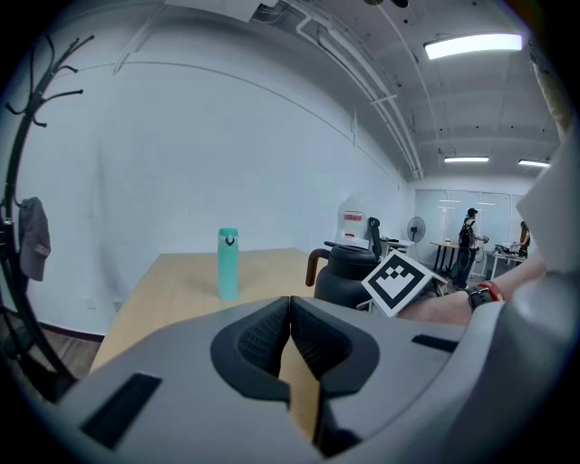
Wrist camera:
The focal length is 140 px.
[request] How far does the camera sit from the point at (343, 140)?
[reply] The camera is separated from the point at (343, 140) by 1595 mm.
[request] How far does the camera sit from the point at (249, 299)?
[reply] The camera is separated from the point at (249, 299) by 424 mm.
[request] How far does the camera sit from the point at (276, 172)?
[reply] The camera is separated from the point at (276, 172) by 1111 mm.
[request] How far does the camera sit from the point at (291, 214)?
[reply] The camera is separated from the point at (291, 214) by 1237 mm.
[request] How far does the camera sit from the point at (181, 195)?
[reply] The camera is separated from the point at (181, 195) by 735 mm.
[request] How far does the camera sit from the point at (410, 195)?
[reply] The camera is separated from the point at (410, 195) by 3891 mm.
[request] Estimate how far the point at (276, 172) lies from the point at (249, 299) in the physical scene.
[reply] Between the point at (249, 299) and the point at (276, 172), the distance is 996 mm.
